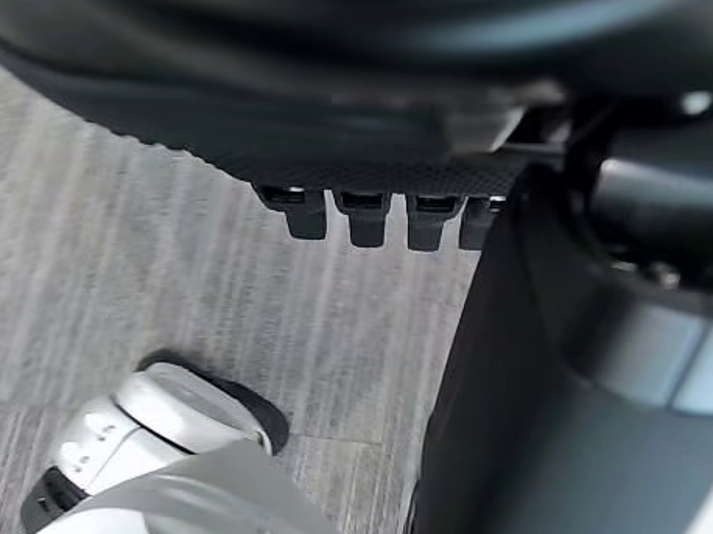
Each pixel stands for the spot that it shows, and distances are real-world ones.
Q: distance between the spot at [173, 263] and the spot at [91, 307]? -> The vector from the spot at [173, 263] to the spot at [91, 307] has a length of 3.9 inches.
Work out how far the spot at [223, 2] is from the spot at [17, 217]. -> The real-world distance between the spot at [223, 2] and the spot at [17, 217] is approximately 24.8 inches.
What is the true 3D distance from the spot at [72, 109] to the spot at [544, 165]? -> A straight line from the spot at [72, 109] to the spot at [544, 165] would be 2.4 inches long.
